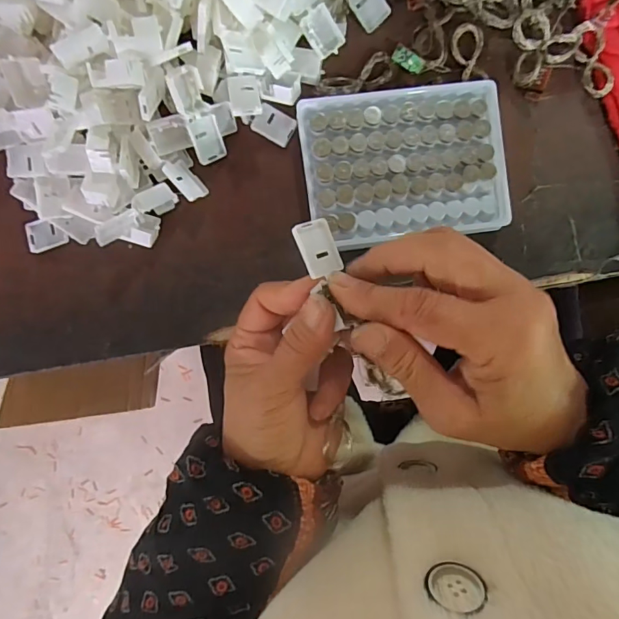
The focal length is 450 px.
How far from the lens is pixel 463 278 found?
0.197 meters

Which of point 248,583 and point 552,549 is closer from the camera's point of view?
point 552,549

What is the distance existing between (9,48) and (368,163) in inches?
8.67

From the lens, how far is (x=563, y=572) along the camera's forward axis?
0.555 ft

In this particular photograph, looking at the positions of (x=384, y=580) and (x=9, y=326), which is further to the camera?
(x=9, y=326)

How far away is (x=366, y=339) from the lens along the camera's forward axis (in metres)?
0.203

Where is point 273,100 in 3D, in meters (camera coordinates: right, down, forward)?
(-0.023, -0.137, 0.307)

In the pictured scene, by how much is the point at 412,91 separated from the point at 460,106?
1.30 inches

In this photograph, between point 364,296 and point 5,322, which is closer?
point 364,296

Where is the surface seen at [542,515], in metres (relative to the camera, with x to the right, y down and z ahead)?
(0.106, 0.094, 0.197)

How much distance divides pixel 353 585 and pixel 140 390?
684 millimetres

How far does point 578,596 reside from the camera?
0.160 meters

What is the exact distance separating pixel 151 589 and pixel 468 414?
20.3cm

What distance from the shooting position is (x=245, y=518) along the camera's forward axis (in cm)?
23.4

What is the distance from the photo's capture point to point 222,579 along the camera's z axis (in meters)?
0.243

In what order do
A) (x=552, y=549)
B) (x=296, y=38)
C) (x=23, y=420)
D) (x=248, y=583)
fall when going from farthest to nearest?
(x=23, y=420) → (x=296, y=38) → (x=248, y=583) → (x=552, y=549)

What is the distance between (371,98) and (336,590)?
282 mm

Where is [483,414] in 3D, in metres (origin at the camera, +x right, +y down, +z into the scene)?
(0.078, 0.047, 0.197)

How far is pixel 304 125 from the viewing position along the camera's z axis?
299 mm

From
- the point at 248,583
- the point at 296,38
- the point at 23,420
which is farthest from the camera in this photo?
the point at 23,420

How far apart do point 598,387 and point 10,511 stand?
122.7 cm

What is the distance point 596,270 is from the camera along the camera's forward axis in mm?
316

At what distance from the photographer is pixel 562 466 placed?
213 millimetres
